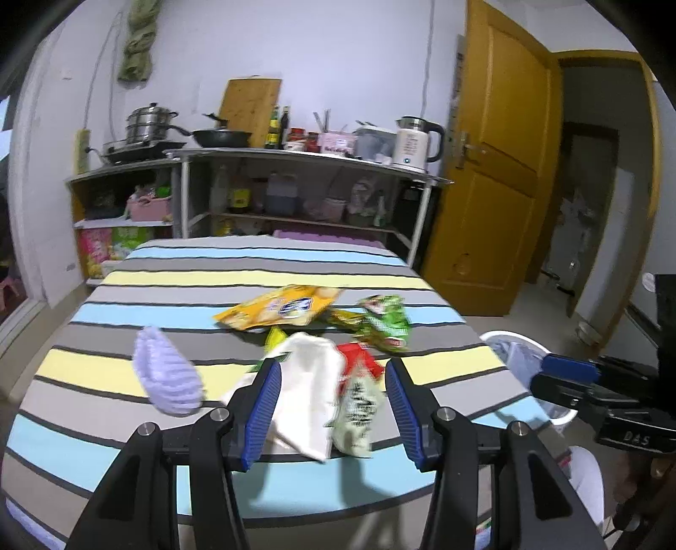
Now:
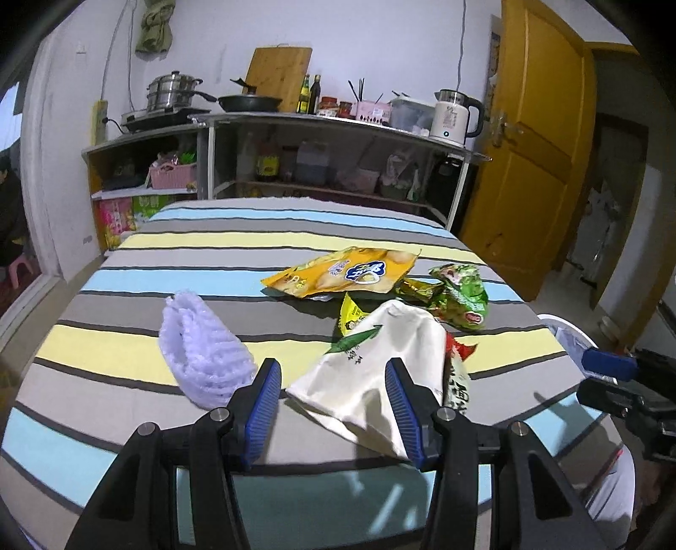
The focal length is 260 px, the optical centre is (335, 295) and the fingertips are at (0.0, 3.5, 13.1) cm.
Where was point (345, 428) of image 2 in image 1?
[276, 438]
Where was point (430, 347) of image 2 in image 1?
[326, 372]
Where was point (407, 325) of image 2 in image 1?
[309, 352]
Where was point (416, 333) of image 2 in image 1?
[318, 359]
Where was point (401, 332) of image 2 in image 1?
[305, 358]
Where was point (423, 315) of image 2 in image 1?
[323, 344]
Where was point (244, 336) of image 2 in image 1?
[198, 360]
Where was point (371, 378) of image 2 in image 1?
[285, 393]
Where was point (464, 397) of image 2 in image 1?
[370, 410]
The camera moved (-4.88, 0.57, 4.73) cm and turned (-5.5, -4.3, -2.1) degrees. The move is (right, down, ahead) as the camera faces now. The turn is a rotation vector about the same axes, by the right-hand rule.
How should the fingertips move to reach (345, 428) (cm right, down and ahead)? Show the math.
In image 1: (276, 438)
Lens distortion: too large to triangulate
Estimated depth ~ 14.0 cm
Right of the camera ~ 0.6 cm
Down from the camera ~ 7.9 cm
From the fingertips = (right, down, depth) - fingertips = (0.6, 7.9, 14.0) - (0.0, 3.5, 13.1) = (0.6, 4.4, 0.9) cm
If I closed now, would that point be between the fingertips? no
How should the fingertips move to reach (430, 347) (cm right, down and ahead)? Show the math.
In image 1: (326, 372)
Lens distortion: small
With the camera's turn undone = (326, 372) rotated by (5.5, 4.3, 2.1) degrees = (343, 345)
Disparity in x = 343 - 430 = -87 px
Pixels from centre = 343 - 335 = 8 px
Depth = (focal length * move right - pixels from centre * move ahead) / disparity = (260 * (-4.88) - 8 * 4.73) / (-87) = (-1268.8 - 37.84) / (-87) = -1306.64 / (-87) = 15.0 cm
Right of the camera ~ 5.9 cm
Down from the camera ~ 3.2 cm
From the fingertips = (right, down, depth) - fingertips = (5.9, 3.2, 15.0) - (0.0, 3.5, 13.1) = (5.9, -0.3, 1.9) cm
If I closed now, would that point be between the fingertips? no
